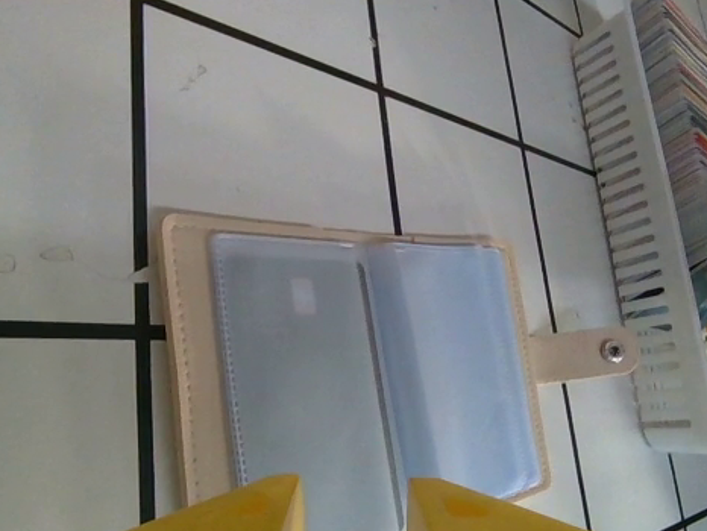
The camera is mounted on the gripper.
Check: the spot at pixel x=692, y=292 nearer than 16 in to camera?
yes
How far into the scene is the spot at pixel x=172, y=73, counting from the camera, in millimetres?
177 mm
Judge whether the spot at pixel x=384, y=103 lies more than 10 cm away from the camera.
yes
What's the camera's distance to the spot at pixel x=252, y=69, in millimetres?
199 mm
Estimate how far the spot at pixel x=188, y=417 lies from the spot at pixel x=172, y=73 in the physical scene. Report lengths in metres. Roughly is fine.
0.10 m
